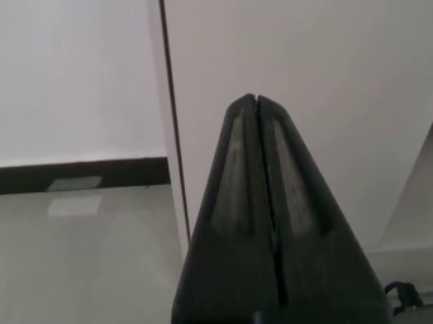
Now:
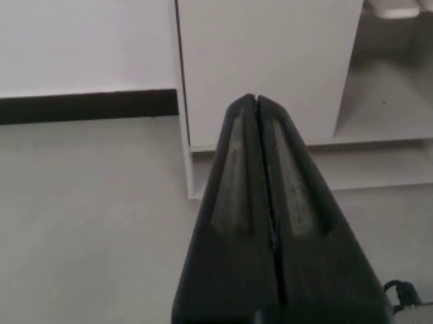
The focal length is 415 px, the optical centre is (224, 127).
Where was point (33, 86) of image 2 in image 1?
[0, 156]
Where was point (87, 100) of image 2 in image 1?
[67, 171]
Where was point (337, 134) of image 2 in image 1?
[384, 240]
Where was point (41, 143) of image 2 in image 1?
[10, 225]
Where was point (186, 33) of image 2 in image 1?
[190, 141]
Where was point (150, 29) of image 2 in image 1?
[142, 92]
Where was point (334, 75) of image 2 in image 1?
[388, 183]
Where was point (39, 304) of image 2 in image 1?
out of view
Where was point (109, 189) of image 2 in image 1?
[92, 293]
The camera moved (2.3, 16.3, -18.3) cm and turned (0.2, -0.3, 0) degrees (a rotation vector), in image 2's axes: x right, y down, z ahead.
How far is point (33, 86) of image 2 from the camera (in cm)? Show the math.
Same point in image 1: (0, 156)
Lens distortion: small
Without the rotation = (0, 156) rotated by (-0.2, 0.3, 0) degrees = (3, 157)
Parallax in y = 157 - 86 = 71 px
Pixels from centre = 157 - 127 = 30 px
Depth = (focal length · move down - pixels from centre · move ahead) / parallax = (415 · 16.3 - 30 · (-18.3)) / 71 = (6764.5 - (-549)) / 71 = 7313.5 / 71 = 103.0 cm
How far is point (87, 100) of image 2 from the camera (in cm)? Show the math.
Same point in image 1: (67, 171)
Lens distortion: small
Without the rotation = (67, 171) rotated by (-0.2, 0.3, 0) degrees = (69, 172)
Parallax in y = 172 - 100 = 72 px
Pixels from centre = 172 - 127 = 45 px
Depth = (focal length · move down - pixels from centre · move ahead) / parallax = (415 · 16.3 - 45 · (-18.3)) / 72 = (6764.5 - (-823.5)) / 72 = 7588 / 72 = 105.4 cm
